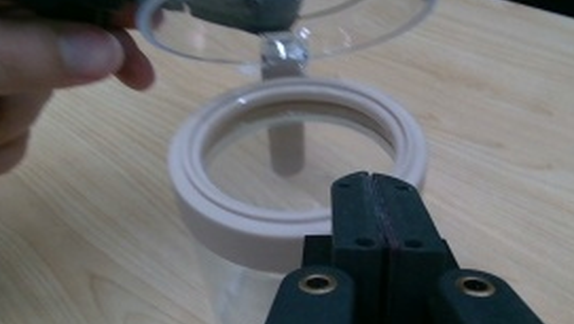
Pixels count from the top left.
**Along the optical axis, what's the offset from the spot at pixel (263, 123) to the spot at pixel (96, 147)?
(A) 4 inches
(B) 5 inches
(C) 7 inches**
(B)

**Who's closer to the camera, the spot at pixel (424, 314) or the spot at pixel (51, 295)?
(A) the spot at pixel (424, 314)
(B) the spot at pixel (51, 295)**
(A)

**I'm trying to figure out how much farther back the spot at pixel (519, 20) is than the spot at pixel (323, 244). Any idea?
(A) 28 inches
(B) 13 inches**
(B)

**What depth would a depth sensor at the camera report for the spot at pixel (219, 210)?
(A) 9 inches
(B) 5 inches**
(B)

